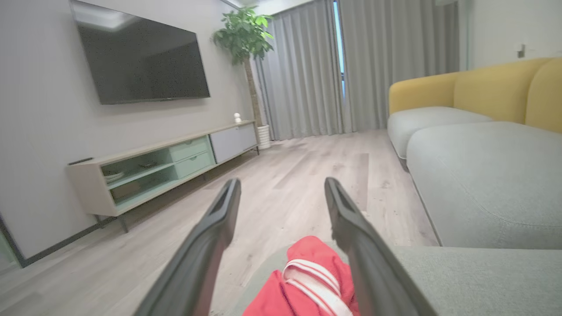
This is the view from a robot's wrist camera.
<question>How far is pixel (90, 251) from where the picture was taken in m? No need to be exact. Answer in a sentence.</question>
<answer>Along the camera's viewing axis, pixel (90, 251) is 1.3 m out.</answer>
<question>How far off is the low console at pixel (188, 151) from whoever took this picture in m? No need to be exact. Answer in a sentence. If it isn't there, say 'null'.</question>
<answer>The low console at pixel (188, 151) appears at a camera distance of 1.9 m.</answer>
